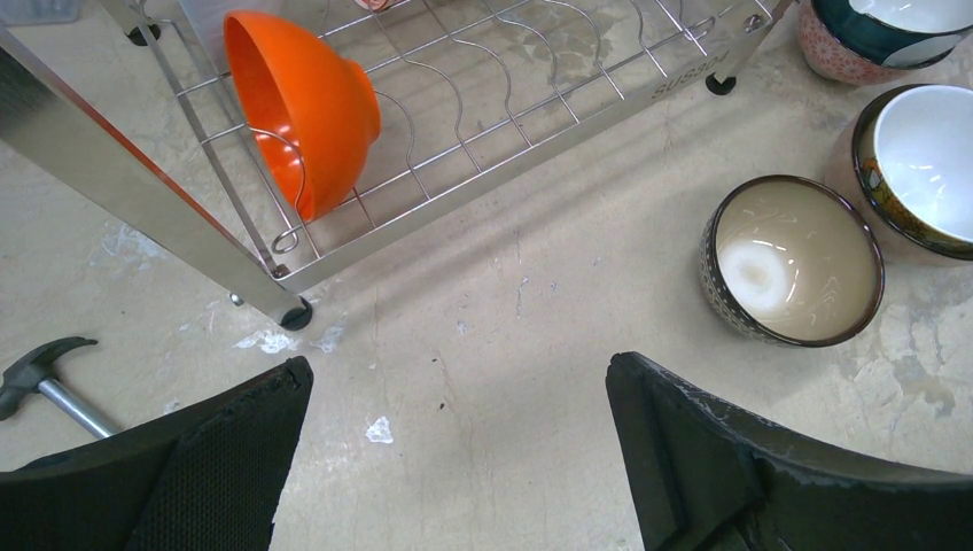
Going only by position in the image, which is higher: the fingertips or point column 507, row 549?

The fingertips are higher in the image.

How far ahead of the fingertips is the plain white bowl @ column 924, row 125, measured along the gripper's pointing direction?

Roughly 9.0 inches.

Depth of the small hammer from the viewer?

Depth: 11.5 inches.

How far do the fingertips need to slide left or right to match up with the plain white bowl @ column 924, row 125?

Looks like 12.2 inches to the right.

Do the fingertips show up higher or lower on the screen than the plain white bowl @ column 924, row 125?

The fingertips are lower in the photo.

